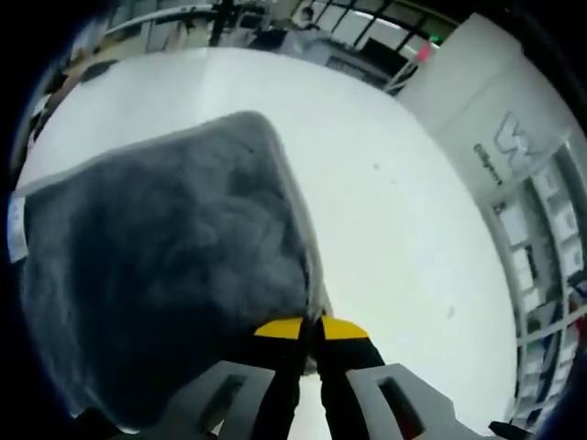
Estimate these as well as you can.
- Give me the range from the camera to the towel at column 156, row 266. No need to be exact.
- About 9 centimeters.
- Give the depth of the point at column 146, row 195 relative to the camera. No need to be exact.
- About 10 centimeters.
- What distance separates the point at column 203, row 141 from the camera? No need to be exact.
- About 14 centimeters.
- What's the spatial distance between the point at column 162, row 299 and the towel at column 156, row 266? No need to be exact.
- About 2 centimeters.
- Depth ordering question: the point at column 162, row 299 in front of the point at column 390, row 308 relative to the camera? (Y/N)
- Y.
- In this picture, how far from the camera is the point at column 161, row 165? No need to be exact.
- About 12 centimeters.
